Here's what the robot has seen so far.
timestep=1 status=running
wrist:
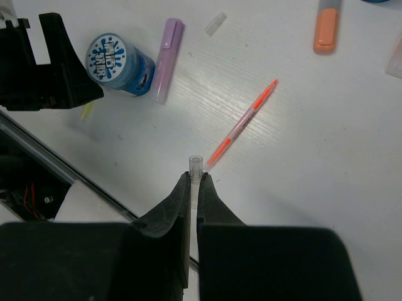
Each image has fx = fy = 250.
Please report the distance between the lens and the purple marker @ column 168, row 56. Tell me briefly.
The depth is 33.3 cm.
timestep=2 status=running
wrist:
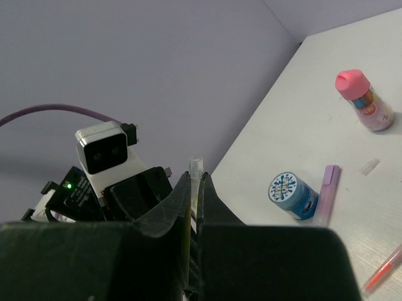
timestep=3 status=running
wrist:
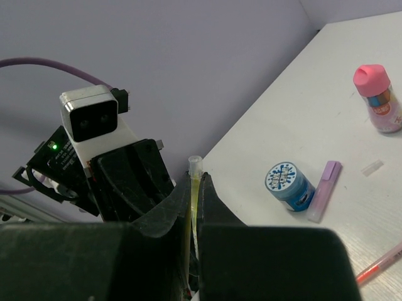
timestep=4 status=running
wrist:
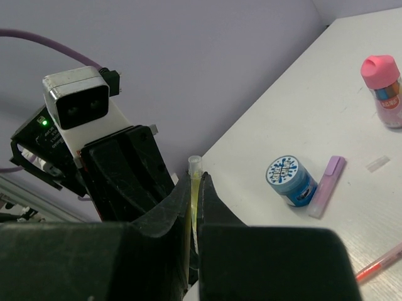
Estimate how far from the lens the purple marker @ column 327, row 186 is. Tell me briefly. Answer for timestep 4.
The purple marker @ column 327, row 186 sits about 40.6 cm away.
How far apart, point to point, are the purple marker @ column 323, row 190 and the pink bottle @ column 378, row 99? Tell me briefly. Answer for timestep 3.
It's about 16.6 cm.
